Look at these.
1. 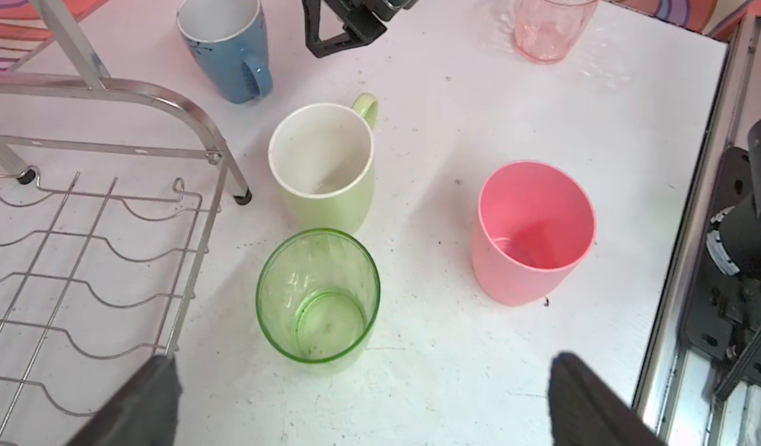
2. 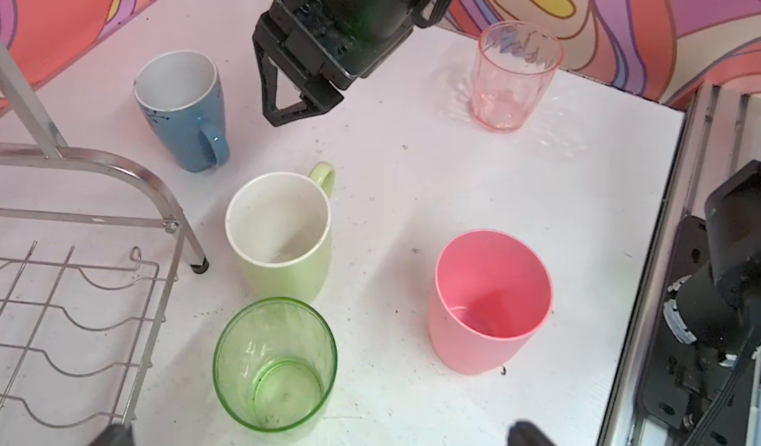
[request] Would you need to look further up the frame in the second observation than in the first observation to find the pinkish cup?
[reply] no
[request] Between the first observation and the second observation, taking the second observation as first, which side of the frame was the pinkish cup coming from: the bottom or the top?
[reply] the bottom
